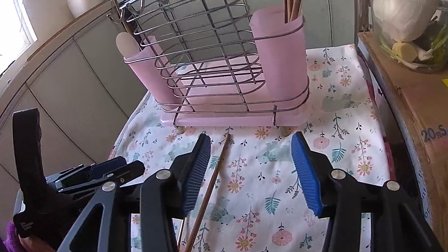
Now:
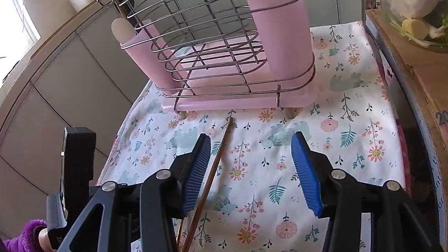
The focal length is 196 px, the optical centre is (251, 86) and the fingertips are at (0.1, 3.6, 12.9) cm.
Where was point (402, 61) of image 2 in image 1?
[391, 82]
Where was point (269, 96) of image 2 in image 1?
[266, 115]
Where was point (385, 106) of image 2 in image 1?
[374, 125]
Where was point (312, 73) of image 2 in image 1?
[306, 95]
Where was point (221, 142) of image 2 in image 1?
[219, 157]
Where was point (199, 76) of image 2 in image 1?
[199, 94]
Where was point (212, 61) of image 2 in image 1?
[212, 79]
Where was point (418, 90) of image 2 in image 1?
[405, 109]
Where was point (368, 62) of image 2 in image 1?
[359, 83]
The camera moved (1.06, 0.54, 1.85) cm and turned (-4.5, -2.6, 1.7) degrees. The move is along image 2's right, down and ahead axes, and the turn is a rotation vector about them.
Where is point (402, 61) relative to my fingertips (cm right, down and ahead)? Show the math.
Same point in image 1: (391, 82)
Lens distortion: too large to triangulate
Depth by eye: about 23.5 cm
Right of the camera: about 23.6 cm
Down from the camera: about -4.0 cm
Offset = (right, down, depth) - fingertips = (23.6, -4.0, 23.5) - (0.1, 3.6, 12.9) = (23.5, -7.6, 10.6) cm
Would the fingertips close on that exact spot? no
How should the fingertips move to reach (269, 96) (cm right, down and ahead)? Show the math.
Same point in image 1: (266, 115)
Lens distortion: small
Corrected for the turn = (266, 115) rotated by (4.5, 2.6, -1.7) degrees = (275, 99)
Shift in x = 275 - 269 = 6 px, too small to triangulate
Depth by eye: about 25.7 cm
Right of the camera = (x - centre x) * depth / focal length = (269 - 251) * 25.7 / 196 = 2.4 cm
Down from the camera = (y - centre y) * depth / focal length = (96 - 86) * 25.7 / 196 = 1.3 cm
Offset = (right, down, depth) - fingertips = (2.4, 1.3, 25.7) - (0.1, 3.6, 12.9) = (2.3, -2.3, 12.8) cm
Would the fingertips close on that exact spot? no
